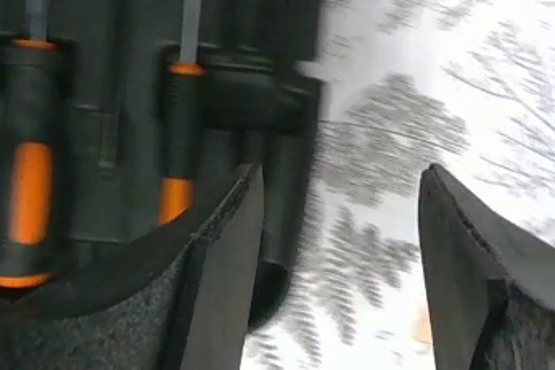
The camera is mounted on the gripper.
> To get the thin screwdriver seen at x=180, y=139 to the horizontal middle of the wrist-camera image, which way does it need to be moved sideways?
right
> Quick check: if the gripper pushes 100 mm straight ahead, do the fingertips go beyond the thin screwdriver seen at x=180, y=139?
yep
